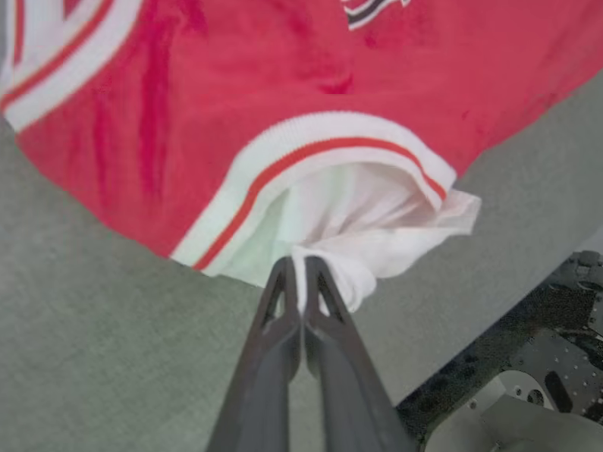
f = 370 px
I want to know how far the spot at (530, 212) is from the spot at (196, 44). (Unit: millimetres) 209 mm
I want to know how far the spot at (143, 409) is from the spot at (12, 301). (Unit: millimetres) 66 mm
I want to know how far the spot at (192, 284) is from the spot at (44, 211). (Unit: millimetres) 64 mm
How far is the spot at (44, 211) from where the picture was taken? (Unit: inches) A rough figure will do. 6 in
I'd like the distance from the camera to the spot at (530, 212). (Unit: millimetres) 225 mm
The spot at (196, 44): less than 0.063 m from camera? No
